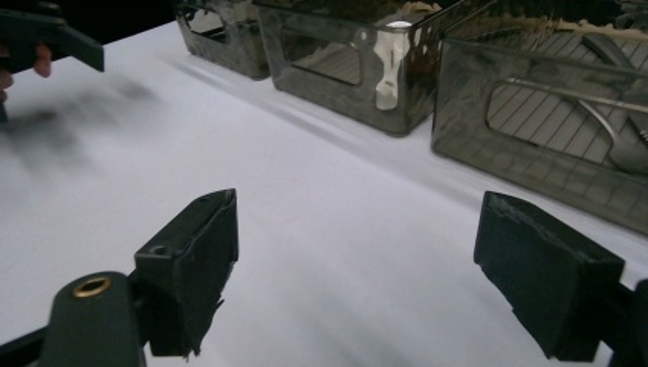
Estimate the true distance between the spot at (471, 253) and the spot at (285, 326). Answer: Around 96mm, point to point.
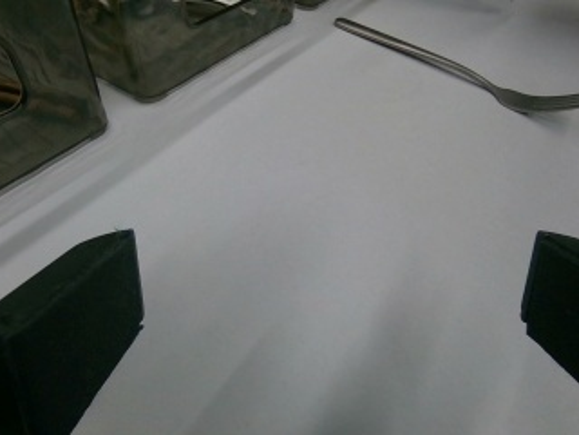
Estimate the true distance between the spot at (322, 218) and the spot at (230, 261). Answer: Around 47mm, point to point.
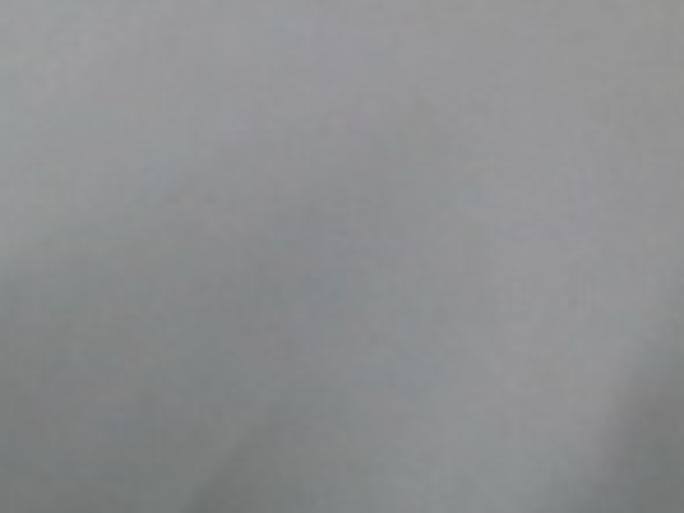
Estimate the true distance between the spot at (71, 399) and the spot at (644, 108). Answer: Around 108mm, point to point.
